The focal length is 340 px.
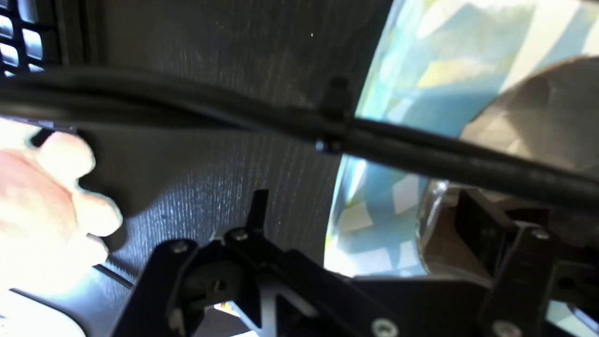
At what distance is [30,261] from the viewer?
27.6 centimetres

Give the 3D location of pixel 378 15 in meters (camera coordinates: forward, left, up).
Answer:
(0.212, -0.047, 0.096)

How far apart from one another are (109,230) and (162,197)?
6.1cm

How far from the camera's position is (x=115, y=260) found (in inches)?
14.50

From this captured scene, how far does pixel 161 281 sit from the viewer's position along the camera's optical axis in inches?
3.65

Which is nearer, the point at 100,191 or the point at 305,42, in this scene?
the point at 305,42

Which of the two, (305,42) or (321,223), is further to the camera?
(321,223)

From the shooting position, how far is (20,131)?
284 millimetres

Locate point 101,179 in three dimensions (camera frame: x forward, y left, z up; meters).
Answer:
(0.320, 0.187, -0.008)

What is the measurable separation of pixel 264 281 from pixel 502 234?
9.1 cm

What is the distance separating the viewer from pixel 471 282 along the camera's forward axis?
0.314ft

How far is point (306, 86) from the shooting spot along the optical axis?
9.52 inches

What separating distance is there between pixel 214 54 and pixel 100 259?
0.251 metres

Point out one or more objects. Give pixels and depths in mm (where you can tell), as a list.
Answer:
- keyboard (32,43): 230 mm
- pink plush toy (42,201): 277 mm
- dark bench (210,169): 290 mm
- box (435,100)

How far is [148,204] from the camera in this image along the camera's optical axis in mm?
323

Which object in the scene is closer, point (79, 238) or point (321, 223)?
point (321, 223)

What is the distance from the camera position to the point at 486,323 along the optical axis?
7.2 cm

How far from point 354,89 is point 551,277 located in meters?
0.171
